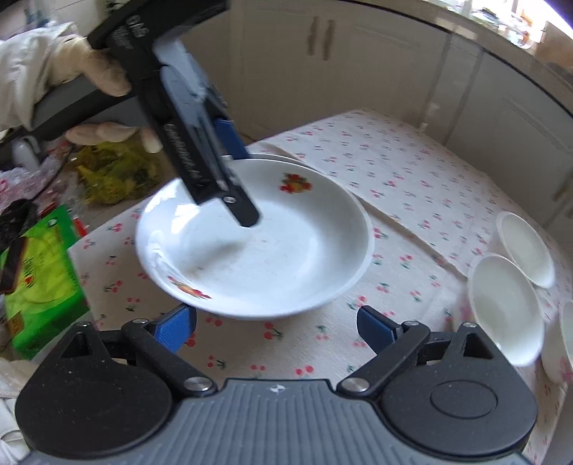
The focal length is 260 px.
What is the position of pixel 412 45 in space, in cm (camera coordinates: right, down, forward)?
(33.8, -50.2, 46.1)

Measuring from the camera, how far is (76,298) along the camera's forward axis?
1.326 feet

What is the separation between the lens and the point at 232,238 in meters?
0.223

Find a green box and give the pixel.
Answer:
(39, 275)

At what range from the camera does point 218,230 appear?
0.740 ft

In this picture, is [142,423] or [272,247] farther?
[272,247]

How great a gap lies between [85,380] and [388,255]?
0.262m

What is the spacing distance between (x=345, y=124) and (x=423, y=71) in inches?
13.69

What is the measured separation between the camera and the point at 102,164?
3.121ft

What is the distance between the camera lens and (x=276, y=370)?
7.07 inches

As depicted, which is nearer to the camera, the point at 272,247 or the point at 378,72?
the point at 272,247

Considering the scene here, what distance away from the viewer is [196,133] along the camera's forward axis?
0.433ft

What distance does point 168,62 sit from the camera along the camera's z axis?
12.0 centimetres

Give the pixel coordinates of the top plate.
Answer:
(272, 250)

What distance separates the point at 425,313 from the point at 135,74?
0.939 ft

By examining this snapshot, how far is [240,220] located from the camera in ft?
0.609

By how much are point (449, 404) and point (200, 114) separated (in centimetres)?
18.2

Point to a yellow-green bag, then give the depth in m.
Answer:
(118, 171), 0.930 m

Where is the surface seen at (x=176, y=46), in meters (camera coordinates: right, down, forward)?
(-0.073, -0.143, 0.142)

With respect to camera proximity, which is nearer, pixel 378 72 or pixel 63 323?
pixel 63 323
